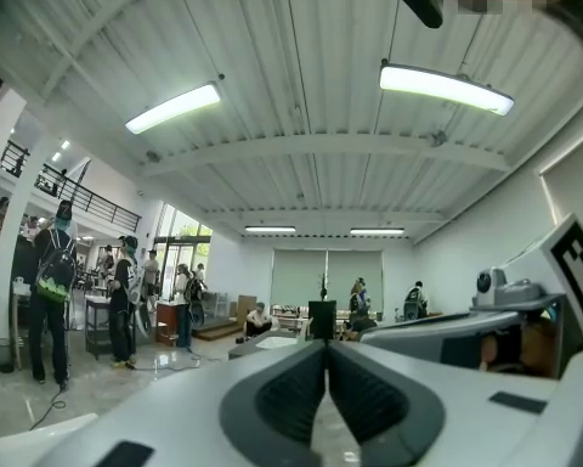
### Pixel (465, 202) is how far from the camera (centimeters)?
228.8 centimeters

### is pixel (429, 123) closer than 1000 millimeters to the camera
Nope

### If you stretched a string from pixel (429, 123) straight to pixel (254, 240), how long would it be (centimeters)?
454.8 centimeters

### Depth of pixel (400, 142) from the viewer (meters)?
1.674 meters

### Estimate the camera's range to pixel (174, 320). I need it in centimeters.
285.6 centimeters

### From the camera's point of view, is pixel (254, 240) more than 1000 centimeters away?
Nope

